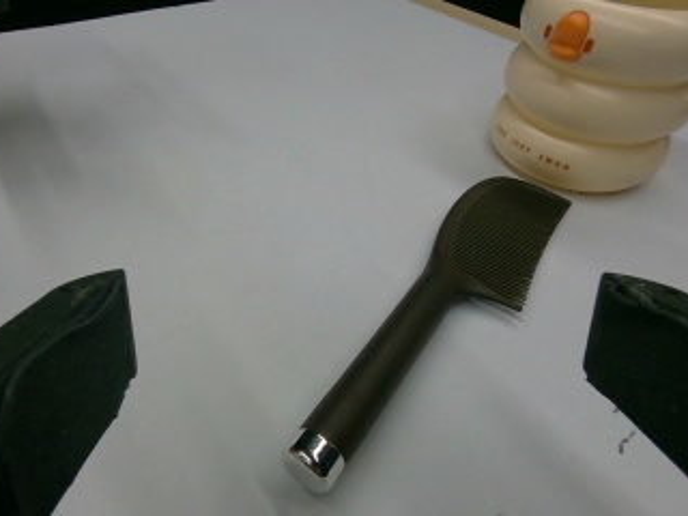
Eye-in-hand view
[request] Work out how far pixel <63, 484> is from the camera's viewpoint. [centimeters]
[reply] 6.3 cm
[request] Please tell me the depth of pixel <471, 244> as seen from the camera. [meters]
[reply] 0.234 m
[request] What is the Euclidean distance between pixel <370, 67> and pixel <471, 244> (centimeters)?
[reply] 23.5 cm
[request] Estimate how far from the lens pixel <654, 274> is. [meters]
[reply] 0.238 m
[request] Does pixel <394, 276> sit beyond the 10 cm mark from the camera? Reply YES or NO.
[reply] YES
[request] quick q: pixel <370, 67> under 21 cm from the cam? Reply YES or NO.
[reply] NO
